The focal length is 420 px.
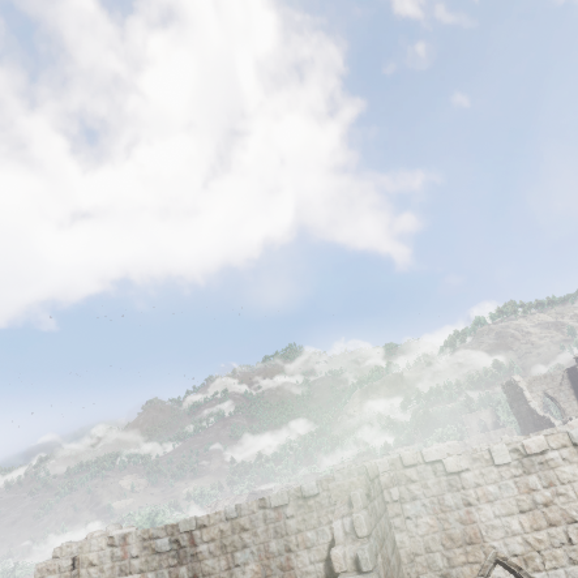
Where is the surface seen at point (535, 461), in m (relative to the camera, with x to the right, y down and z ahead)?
(6.39, 4.52, 10.25)

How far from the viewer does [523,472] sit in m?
10.2

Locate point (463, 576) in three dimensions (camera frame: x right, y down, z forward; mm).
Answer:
(4342, 7168, 9655)

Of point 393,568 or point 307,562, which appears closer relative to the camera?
point 393,568

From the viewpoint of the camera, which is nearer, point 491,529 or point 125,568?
point 491,529

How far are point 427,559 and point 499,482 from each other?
270 cm

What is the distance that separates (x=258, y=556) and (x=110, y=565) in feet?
15.6

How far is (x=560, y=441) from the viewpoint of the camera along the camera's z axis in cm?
1028

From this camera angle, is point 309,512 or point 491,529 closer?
point 491,529

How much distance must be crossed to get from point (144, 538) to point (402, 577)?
7739 millimetres

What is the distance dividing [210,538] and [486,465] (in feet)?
26.5

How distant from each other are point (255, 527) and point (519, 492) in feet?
23.7

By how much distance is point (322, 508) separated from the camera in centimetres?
1128

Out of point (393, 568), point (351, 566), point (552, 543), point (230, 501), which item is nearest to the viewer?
point (351, 566)

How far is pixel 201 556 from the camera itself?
1169 cm

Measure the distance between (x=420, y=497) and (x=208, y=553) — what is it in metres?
6.34

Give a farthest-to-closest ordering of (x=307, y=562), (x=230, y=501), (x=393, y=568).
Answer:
(x=230, y=501)
(x=307, y=562)
(x=393, y=568)

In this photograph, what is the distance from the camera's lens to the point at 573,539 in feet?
30.7

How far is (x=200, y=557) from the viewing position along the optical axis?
11682 millimetres

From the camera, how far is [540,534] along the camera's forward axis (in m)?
9.57

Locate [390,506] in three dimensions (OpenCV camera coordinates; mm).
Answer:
(2709, 5835, 10523)

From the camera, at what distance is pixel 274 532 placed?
37.3 feet

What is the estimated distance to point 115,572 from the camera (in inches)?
478
